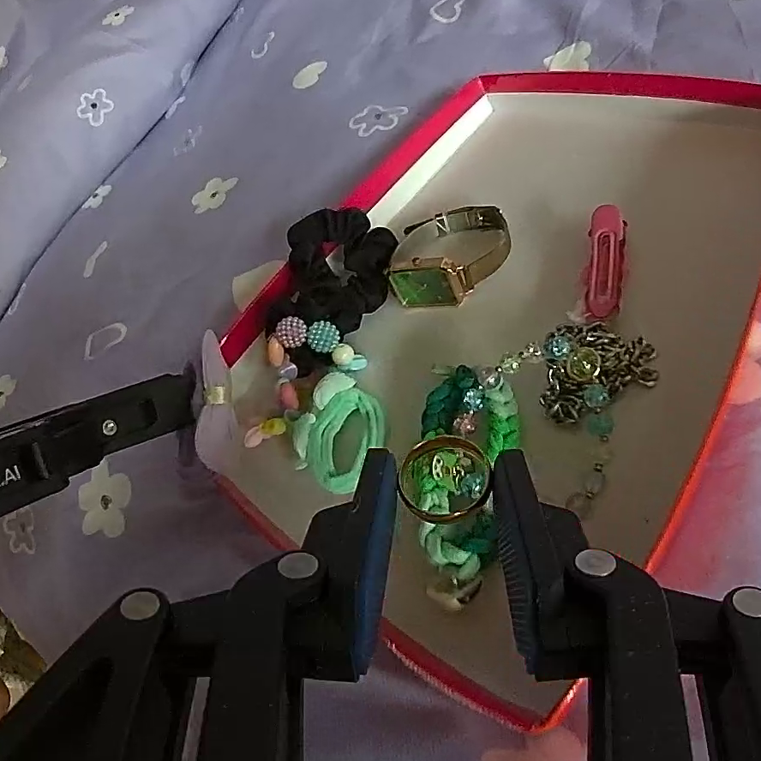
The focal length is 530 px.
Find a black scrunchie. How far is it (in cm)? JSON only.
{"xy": [321, 295], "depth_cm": 23.4}
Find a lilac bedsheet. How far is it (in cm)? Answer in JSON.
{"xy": [164, 32], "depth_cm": 51.0}
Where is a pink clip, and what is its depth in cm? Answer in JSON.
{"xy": [607, 221], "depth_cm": 21.2}
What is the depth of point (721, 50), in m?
0.268
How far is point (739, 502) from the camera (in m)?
0.133
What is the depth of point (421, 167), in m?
0.307
